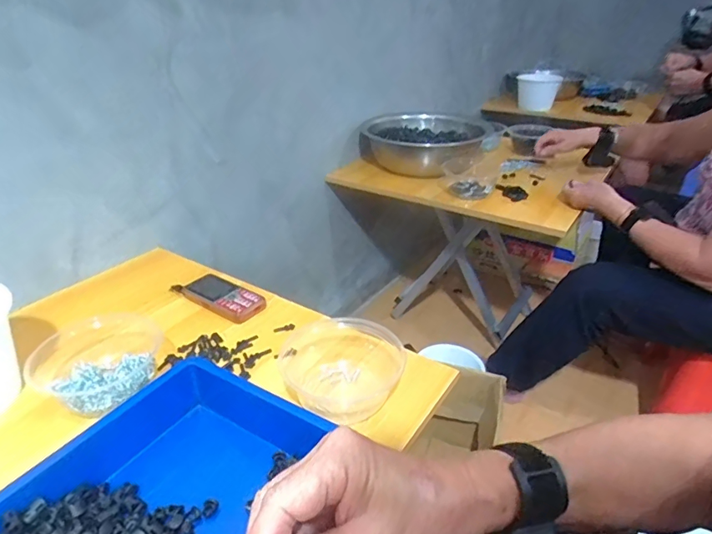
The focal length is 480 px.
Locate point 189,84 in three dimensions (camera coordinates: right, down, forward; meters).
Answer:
(-0.299, -0.327, 0.852)

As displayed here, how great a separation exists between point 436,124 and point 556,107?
890mm

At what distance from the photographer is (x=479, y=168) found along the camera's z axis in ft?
3.88

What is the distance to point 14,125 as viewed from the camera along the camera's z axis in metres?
0.64

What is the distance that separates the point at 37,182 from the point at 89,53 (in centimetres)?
20.0

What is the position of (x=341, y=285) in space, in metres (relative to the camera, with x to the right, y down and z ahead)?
(-0.044, 0.059, 1.483)

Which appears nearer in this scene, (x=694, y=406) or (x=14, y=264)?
(x=14, y=264)

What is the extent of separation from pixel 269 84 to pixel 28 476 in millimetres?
862

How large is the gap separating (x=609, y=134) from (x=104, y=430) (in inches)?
45.32

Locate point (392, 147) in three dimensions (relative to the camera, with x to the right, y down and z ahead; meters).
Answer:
(0.095, -0.310, 1.231)

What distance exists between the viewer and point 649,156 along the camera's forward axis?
1135mm

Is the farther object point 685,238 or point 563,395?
point 563,395

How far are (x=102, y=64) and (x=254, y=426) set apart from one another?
0.58 metres

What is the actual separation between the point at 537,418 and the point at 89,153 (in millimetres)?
1140

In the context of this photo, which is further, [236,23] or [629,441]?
[236,23]

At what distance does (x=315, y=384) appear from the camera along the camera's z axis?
22.19 inches

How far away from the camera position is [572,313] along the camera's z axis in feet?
3.20

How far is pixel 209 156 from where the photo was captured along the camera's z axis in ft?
3.03

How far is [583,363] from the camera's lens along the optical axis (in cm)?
130.0

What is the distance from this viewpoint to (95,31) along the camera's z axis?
0.68 meters

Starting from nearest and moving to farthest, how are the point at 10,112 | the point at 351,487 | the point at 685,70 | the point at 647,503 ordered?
the point at 351,487 < the point at 647,503 < the point at 10,112 < the point at 685,70

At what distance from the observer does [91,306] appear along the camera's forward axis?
0.71 metres

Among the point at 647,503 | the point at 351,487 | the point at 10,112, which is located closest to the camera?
the point at 351,487
